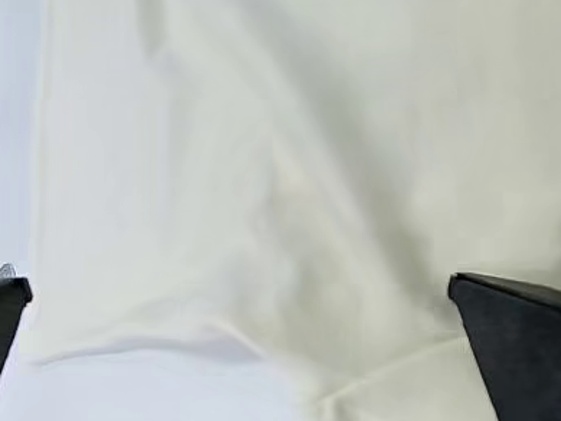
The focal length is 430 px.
Input: What distance separates the cloth located at (390, 130) from the camera?
a: 13 cm b: 29 cm
Output: a
Input: Give me the range from the camera to the surface at (247, 149).
a: 9 cm b: 37 cm c: 4 cm d: 18 cm
Output: d
Input: How far is the surface at (313, 283) from where the picture was taken?
a: 9 cm b: 14 cm
Output: b
Input: From this vantage point, how far off is the surface at (299, 362)?
a: 30 cm b: 14 cm c: 6 cm
Output: b
Input: distance the surface at (299, 362) and the cloth located at (390, 130)
a: 8 cm b: 4 cm c: 11 cm d: 5 cm
Output: a
